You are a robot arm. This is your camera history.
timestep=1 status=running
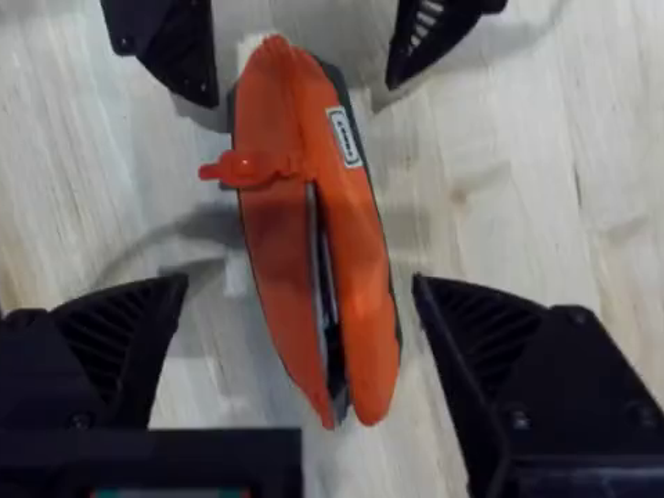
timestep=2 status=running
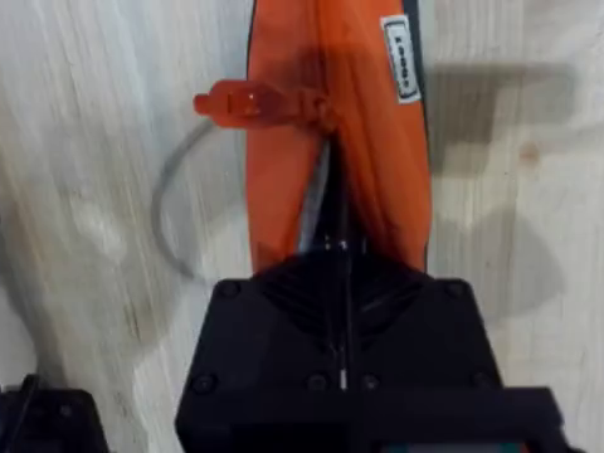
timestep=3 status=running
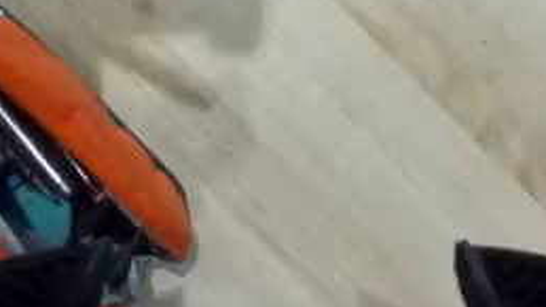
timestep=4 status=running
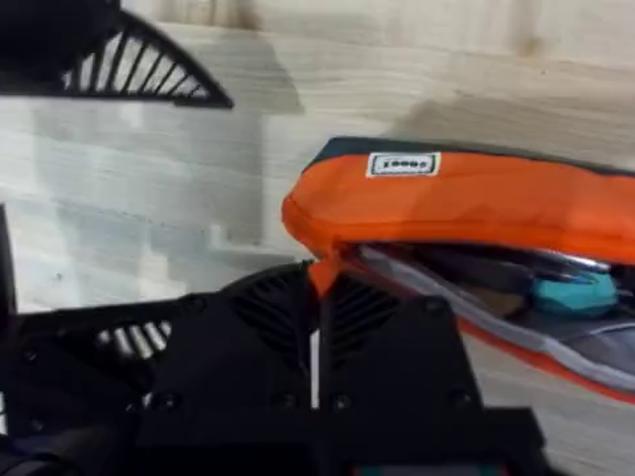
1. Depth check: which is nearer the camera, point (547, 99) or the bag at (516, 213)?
The bag at (516, 213)
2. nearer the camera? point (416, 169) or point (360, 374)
Point (360, 374)
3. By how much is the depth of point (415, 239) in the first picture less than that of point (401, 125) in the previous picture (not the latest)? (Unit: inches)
4.4 inches
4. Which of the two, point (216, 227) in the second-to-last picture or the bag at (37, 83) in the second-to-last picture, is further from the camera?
Point (216, 227) in the second-to-last picture
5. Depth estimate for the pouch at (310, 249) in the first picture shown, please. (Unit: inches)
10.0 inches
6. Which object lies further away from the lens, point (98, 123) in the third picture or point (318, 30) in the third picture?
Point (318, 30) in the third picture
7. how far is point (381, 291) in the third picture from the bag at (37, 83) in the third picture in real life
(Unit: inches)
8.9 inches
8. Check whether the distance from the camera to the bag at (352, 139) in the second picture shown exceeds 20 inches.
No
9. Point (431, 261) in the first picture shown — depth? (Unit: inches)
14.2 inches
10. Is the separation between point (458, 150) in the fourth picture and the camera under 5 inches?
No
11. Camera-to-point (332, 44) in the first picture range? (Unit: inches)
13.1 inches
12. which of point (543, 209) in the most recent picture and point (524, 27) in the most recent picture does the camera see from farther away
Point (524, 27) in the most recent picture
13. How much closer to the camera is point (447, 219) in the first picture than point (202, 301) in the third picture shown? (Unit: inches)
3.0 inches
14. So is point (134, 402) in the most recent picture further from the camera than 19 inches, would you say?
No
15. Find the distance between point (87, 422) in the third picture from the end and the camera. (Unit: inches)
13.5 inches
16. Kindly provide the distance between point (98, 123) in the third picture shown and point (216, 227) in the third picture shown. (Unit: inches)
4.1 inches
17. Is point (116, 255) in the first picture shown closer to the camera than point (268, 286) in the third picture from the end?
No
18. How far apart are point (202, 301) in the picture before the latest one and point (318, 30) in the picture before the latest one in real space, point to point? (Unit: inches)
6.9 inches
